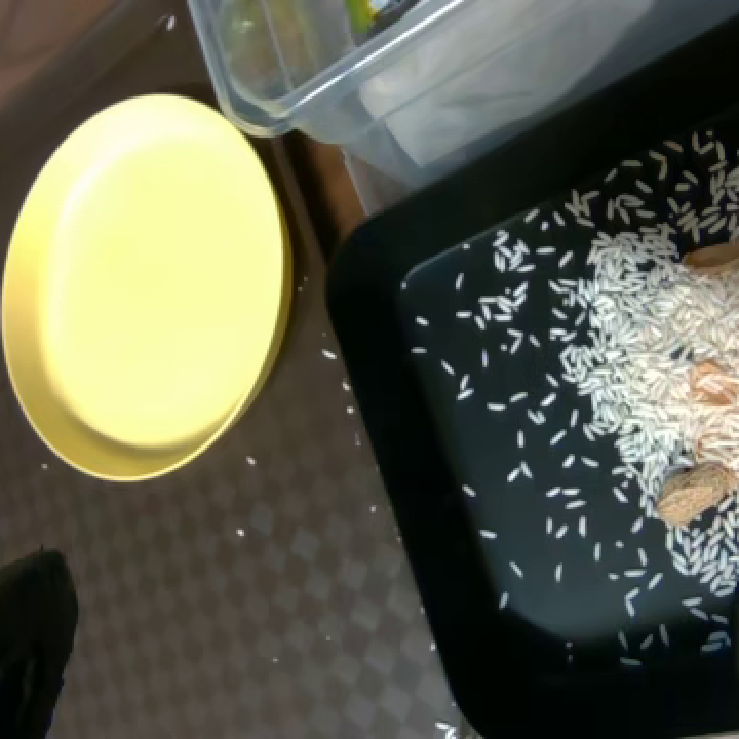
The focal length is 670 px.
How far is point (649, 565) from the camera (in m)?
0.23
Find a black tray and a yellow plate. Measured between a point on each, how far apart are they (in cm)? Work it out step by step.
Black tray: pixel (545, 684), depth ≈ 23.8 cm
Yellow plate: pixel (146, 276), depth ≈ 33.2 cm
Offset across the image ≈ 23.8 cm
Depth offset = 33.2 - 23.8 = 9.4 cm
Total distance = √(offset across the image² + depth offset²) = √(23.8² + 9.4²) = 25.6 cm
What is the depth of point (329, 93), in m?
0.18
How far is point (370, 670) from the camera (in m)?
0.27
